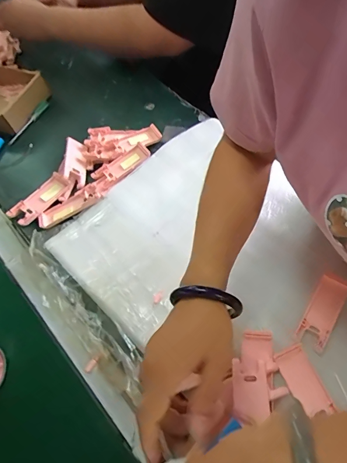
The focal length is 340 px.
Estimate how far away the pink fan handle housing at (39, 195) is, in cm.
57.2
